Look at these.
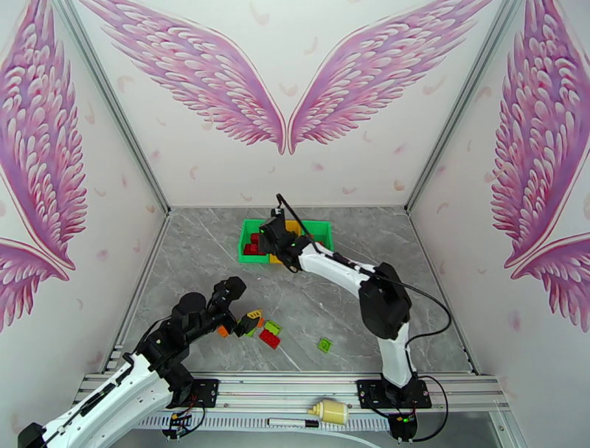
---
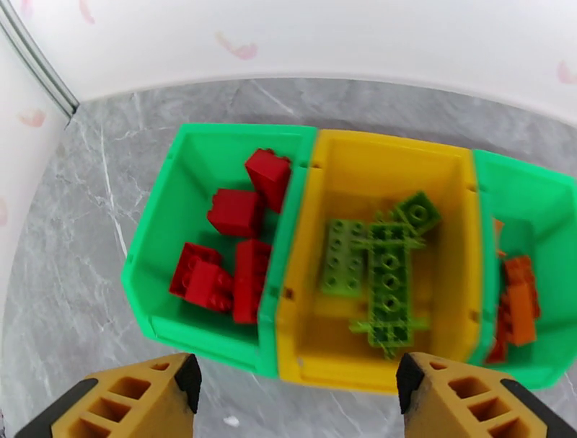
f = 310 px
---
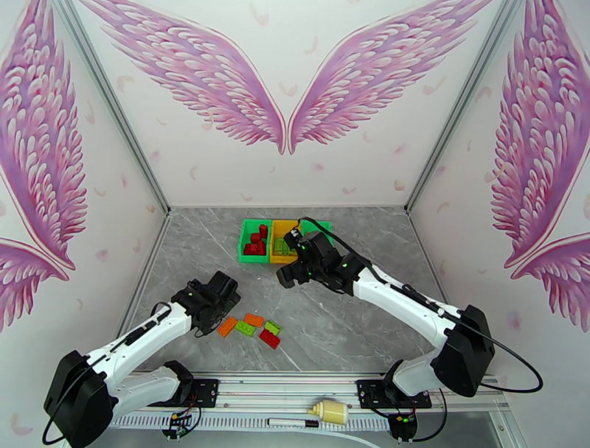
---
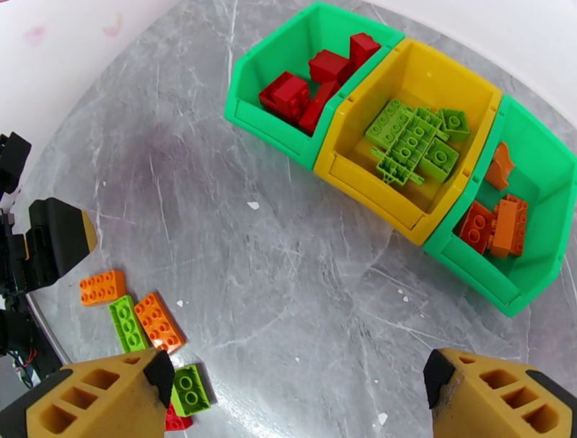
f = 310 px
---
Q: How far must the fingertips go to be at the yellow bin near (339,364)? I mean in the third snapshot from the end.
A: 0.103 metres
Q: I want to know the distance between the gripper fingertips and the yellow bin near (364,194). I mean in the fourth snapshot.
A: 0.193 metres
